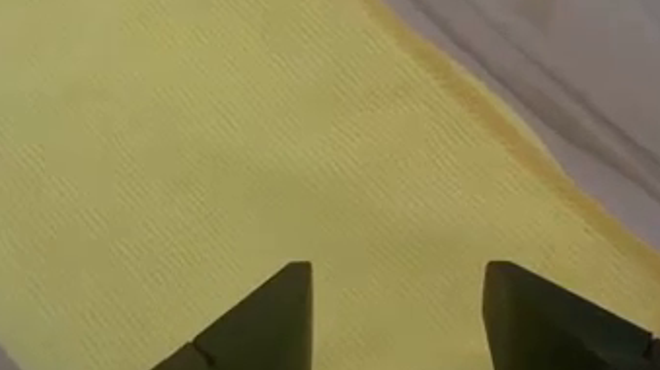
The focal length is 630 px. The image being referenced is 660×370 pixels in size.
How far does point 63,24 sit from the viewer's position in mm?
198

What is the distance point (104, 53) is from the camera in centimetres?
19.6

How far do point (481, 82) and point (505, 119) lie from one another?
0.013 m

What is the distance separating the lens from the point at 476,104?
0.625 ft

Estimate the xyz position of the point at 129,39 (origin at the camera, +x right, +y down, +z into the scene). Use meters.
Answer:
(-0.062, -0.045, 0.196)

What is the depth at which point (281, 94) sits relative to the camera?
0.193 m

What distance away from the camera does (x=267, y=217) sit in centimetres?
18.8

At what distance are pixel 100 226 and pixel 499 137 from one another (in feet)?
0.401

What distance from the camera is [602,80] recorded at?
7.48 inches

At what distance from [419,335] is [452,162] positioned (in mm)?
52

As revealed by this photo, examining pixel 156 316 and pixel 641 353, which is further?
pixel 156 316

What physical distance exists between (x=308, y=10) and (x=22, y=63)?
0.090m

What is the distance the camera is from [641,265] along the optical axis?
0.183 metres

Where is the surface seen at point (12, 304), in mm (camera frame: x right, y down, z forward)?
(-93, 35, 187)

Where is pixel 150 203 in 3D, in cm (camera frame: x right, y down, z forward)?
(-5.3, 0.5, 19.0)

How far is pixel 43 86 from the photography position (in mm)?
195

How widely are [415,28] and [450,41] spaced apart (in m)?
0.012

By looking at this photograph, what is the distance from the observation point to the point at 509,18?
19.3cm

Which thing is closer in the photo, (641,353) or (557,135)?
(641,353)

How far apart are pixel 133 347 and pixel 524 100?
137mm

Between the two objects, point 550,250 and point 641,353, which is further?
point 550,250
